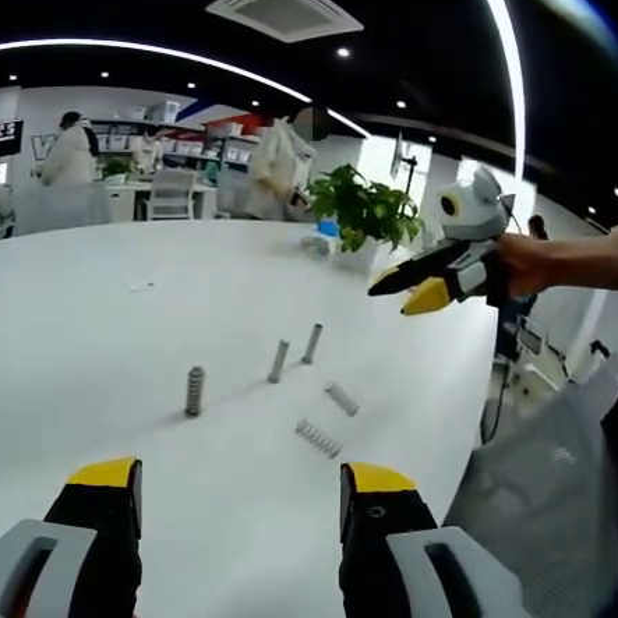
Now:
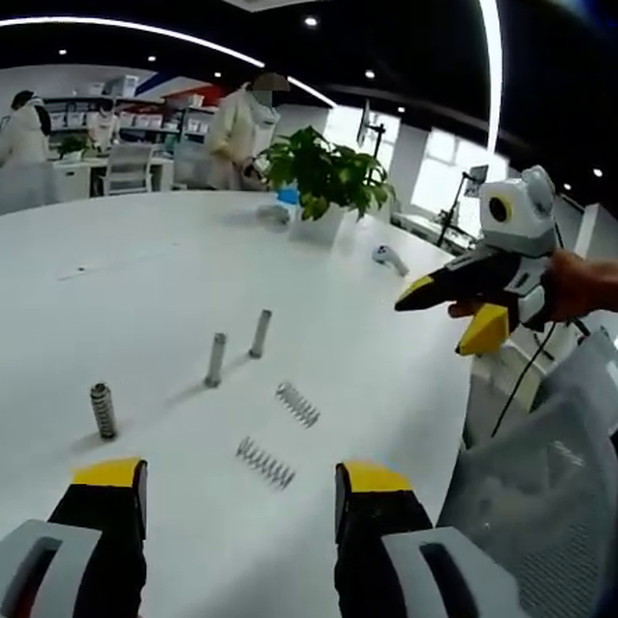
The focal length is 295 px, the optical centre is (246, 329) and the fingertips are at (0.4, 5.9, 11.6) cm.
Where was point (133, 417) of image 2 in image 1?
[212, 401]
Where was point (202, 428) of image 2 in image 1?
[267, 413]
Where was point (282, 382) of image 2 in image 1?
[329, 383]
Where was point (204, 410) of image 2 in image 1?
[267, 401]
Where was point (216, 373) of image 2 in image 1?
[278, 372]
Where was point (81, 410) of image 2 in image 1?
[162, 395]
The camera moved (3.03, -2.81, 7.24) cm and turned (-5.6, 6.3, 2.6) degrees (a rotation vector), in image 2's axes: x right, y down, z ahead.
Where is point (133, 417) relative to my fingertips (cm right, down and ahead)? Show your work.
Match in image 1: (212, 401)
Lens distortion: too large to triangulate
Depth by eye ≈ 24.0 cm
Right of the camera ≈ -10.0 cm
Down from the camera ≈ 7.8 cm
Offset = (right, down, depth) - fingertips = (-10.0, 7.8, 24.0) - (0.4, 5.9, 11.6) = (-10.4, 1.9, 12.4) cm
Would the fingertips close on that exact spot? no
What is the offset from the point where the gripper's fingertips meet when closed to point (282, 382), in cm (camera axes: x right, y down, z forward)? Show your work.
Match in image 1: (329, 383)
Lens distortion: small
Without the rotation = (329, 383) rotated by (5.6, -6.3, -2.6) degrees = (296, 350)
Shift in y = 350 - 382 = -32 px
Pixels from centre = 350 - 329 = 21 px
Depth = (focal length · move down - pixels from centre · move ahead) / shift = (295 · (-2.81) - 21 · 7.24) / (-32) = (-828.95 - 152.04) / (-32) = -980.99 / (-32) = 30.7 cm
Right of the camera ≈ 3.8 cm
Down from the camera ≈ 5.7 cm
Offset = (right, down, depth) - fingertips = (3.8, 5.7, 30.7) - (0.4, 5.9, 11.6) = (3.4, -0.2, 19.1) cm
Would the fingertips close on that exact spot? no
